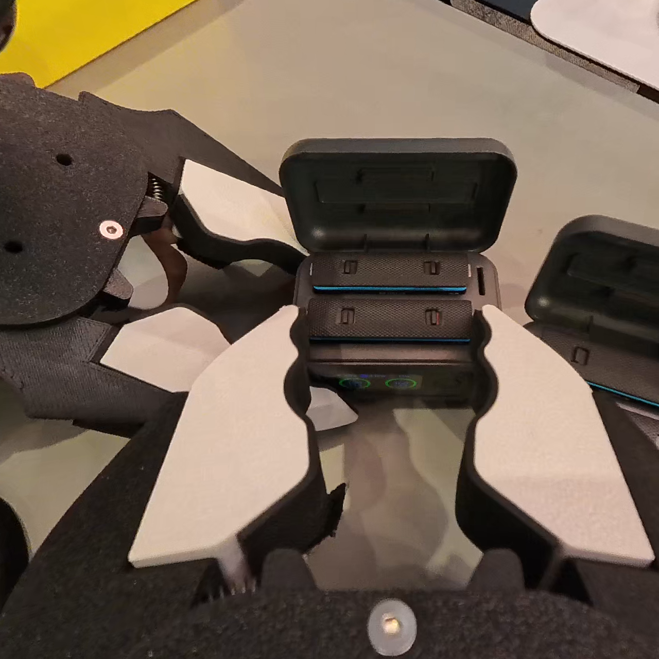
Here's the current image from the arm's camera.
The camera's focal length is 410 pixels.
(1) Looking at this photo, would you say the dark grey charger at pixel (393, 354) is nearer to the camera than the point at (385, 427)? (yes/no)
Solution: Yes.
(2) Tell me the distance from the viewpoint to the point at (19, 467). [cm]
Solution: About 20.4 cm.
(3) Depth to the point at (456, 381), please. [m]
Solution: About 0.150 m.
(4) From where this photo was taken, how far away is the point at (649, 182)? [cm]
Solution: About 21.0 cm.
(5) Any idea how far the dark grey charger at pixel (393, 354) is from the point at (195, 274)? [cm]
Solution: About 13.5 cm.
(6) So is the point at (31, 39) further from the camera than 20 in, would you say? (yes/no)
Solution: No.
